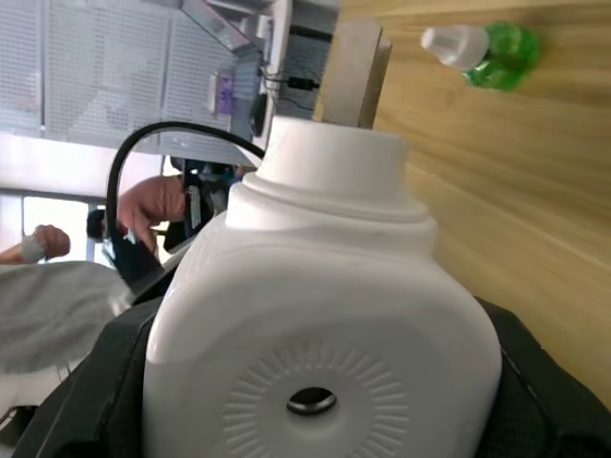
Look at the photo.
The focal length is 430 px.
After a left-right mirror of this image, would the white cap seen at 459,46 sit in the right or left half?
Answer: left
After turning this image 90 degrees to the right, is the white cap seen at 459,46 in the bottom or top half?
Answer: bottom
